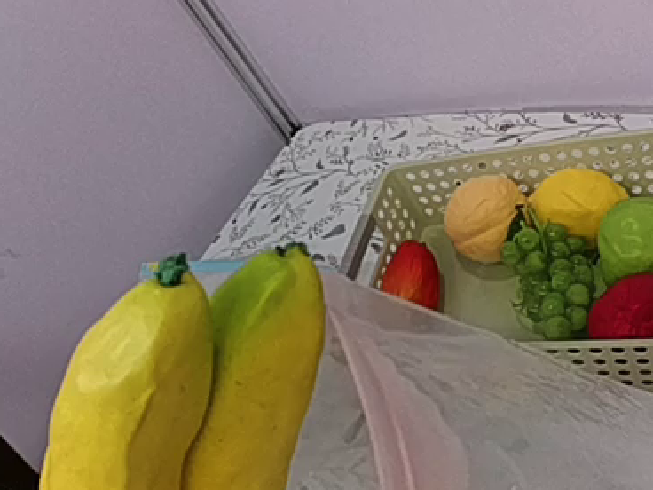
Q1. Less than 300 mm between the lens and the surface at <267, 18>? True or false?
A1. false

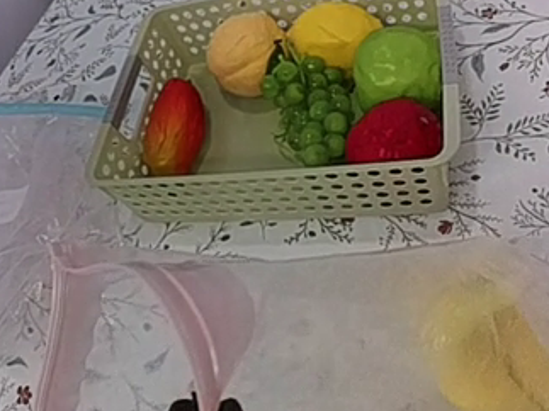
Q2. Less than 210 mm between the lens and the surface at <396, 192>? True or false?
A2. false

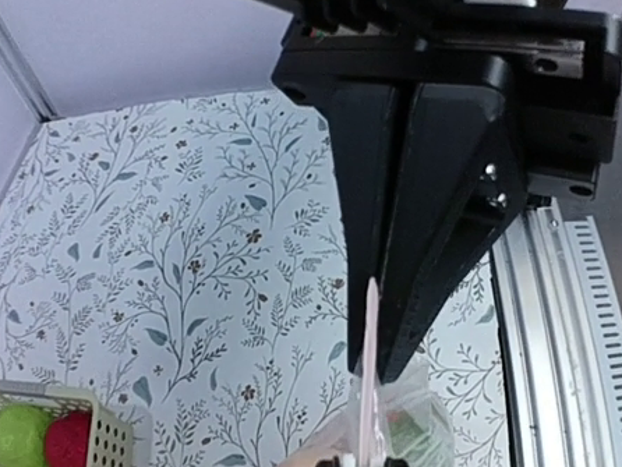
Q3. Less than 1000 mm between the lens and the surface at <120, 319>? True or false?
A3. true

